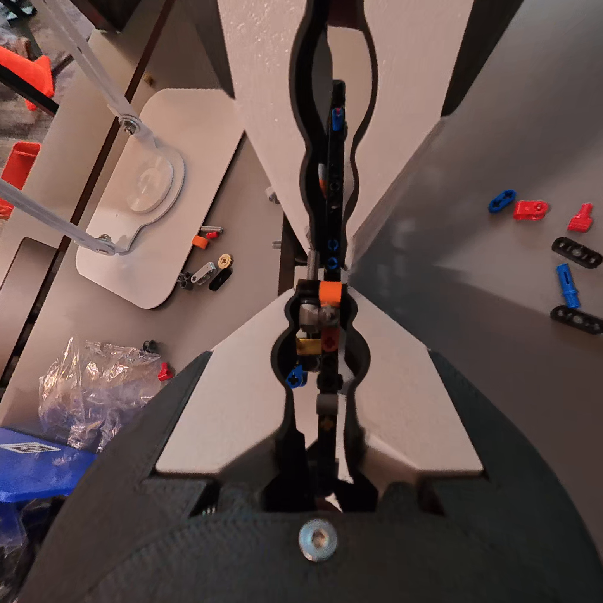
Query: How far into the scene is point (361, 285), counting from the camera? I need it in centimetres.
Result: approx. 21 cm
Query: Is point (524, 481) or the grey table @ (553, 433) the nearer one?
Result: point (524, 481)
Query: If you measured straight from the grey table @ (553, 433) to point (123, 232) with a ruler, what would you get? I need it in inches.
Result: approx. 15 in
